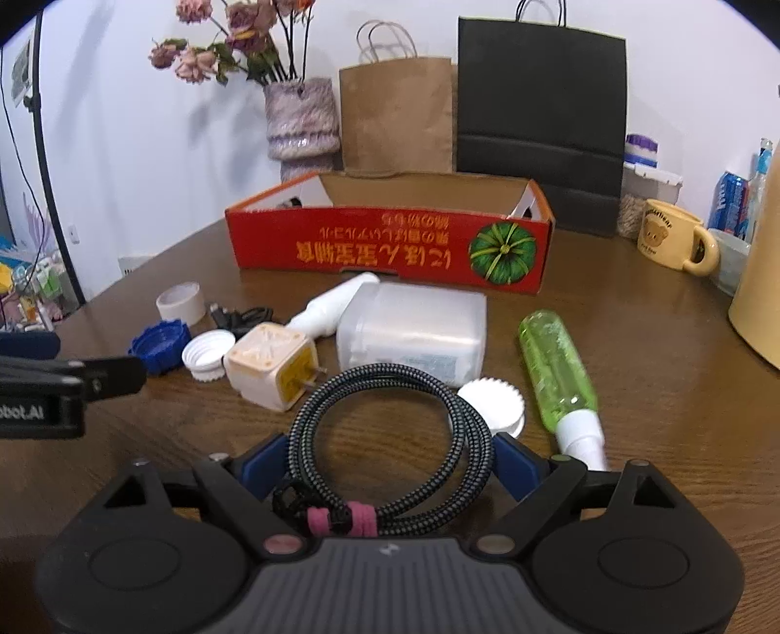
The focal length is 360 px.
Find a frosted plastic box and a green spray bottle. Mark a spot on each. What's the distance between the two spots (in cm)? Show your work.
Frosted plastic box: at (429, 328), depth ≈ 19.9 cm
Green spray bottle: at (567, 399), depth ≈ 16.9 cm
Offset across the image ≈ 7.8 cm
Depth offset = 19.9 - 16.9 = 3.0 cm
Distance = √(offset across the image² + depth offset²) = √(7.8² + 3.0²) = 8.4 cm
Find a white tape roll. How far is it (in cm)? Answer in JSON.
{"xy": [183, 302], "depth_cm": 27.4}
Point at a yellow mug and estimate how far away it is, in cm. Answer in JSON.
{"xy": [672, 234], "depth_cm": 35.5}
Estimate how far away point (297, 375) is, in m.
0.20
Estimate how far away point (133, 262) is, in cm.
99.5
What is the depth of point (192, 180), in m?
0.76
